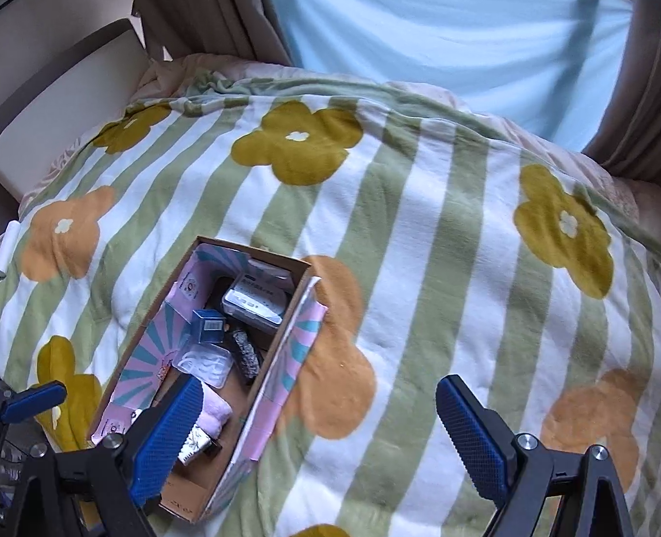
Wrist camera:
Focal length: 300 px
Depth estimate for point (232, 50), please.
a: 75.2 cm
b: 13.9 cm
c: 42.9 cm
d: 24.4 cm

a

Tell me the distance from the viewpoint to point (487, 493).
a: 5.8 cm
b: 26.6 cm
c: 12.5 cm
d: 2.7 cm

a

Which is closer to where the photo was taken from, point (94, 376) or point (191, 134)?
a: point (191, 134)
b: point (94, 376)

b

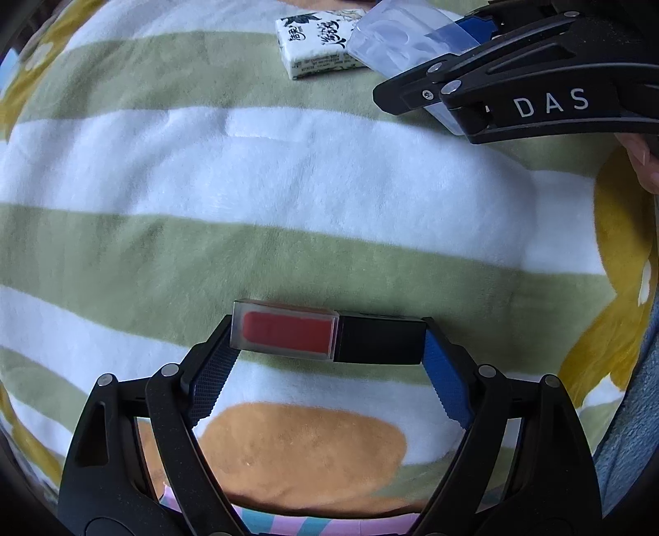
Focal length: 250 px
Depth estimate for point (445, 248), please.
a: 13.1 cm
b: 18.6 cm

a

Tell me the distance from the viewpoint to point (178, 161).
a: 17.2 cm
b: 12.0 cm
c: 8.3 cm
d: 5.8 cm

b

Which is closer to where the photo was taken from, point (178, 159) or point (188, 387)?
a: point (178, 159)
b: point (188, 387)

b

